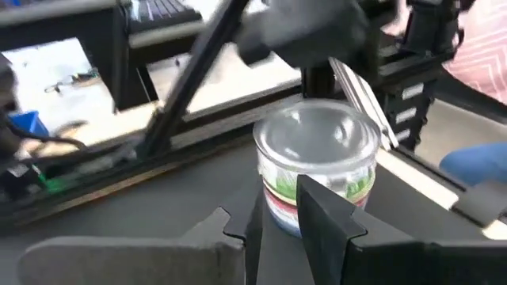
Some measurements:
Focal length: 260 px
**What distance is the green label seen at column 286, row 184 from the robot's fingertips in centimetres?**
5.5 centimetres

